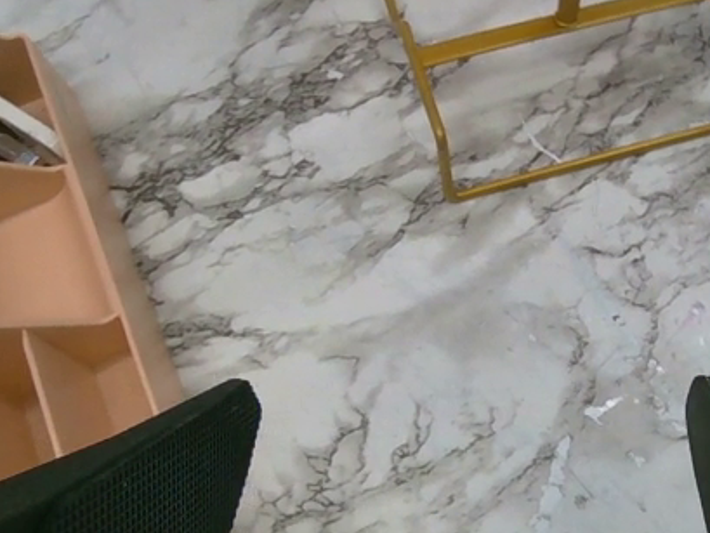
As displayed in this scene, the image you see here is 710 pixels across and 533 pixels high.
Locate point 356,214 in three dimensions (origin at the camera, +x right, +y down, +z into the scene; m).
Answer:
(0.002, -0.025, 0.375)

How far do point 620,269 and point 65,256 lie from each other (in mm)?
249

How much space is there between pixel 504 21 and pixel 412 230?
0.443ft

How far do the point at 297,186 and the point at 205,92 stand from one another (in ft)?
0.259

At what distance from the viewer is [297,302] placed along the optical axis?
14.21 inches

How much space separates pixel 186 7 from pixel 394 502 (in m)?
0.297

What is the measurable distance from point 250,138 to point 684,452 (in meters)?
0.261

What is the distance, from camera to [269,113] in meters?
0.409

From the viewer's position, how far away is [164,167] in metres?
0.406

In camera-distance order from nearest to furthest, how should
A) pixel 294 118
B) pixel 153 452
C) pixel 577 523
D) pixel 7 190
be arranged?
pixel 153 452 → pixel 577 523 → pixel 7 190 → pixel 294 118

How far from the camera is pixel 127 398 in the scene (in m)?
0.345

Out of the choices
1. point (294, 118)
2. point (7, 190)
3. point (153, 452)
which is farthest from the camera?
point (294, 118)

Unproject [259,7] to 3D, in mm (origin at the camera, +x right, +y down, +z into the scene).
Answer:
(-50, -143, 440)

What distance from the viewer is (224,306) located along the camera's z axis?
367 millimetres

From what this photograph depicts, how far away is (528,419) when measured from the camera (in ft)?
1.041

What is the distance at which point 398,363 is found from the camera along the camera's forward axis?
1.112 ft

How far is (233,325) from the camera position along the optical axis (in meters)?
0.363

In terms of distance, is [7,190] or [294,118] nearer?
[7,190]

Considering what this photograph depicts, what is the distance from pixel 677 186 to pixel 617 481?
14.8 centimetres

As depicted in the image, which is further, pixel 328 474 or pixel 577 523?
pixel 328 474

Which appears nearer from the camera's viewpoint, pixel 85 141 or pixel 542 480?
pixel 542 480

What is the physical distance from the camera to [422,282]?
35.3cm

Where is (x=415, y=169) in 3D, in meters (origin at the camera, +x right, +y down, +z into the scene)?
(0.031, -0.048, 0.380)
